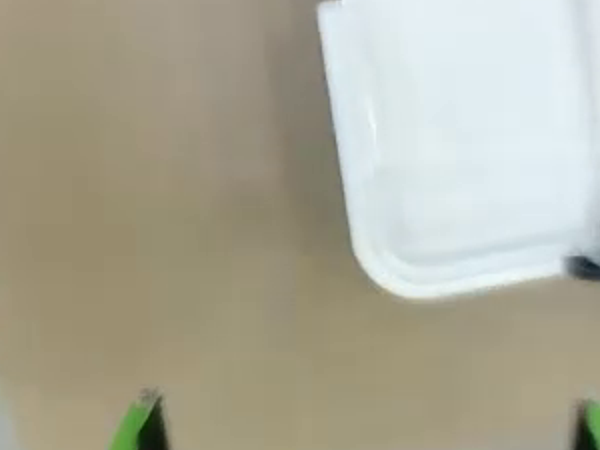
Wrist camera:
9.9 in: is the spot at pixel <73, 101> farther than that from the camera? yes
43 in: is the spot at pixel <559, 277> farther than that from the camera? no
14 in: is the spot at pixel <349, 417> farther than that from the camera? yes
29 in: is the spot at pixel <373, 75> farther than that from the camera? no
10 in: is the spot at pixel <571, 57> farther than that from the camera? yes
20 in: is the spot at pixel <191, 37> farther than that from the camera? no
